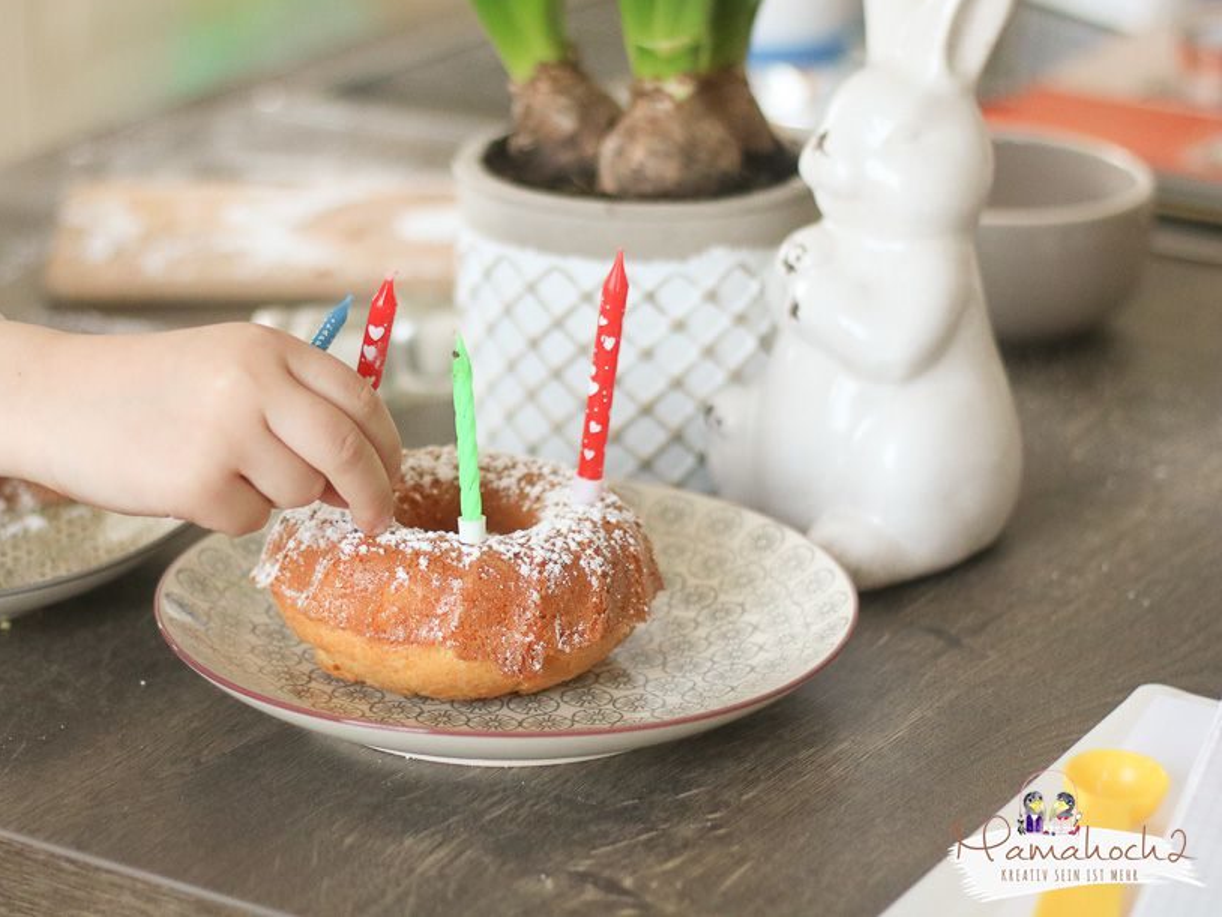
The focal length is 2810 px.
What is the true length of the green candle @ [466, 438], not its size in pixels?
5.5 cm
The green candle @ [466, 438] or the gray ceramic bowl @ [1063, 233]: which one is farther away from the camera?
the gray ceramic bowl
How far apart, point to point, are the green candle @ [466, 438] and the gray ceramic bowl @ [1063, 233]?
33.6 cm
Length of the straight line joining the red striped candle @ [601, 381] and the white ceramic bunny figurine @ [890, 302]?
10.5 cm
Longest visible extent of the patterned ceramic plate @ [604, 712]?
18.6 cm
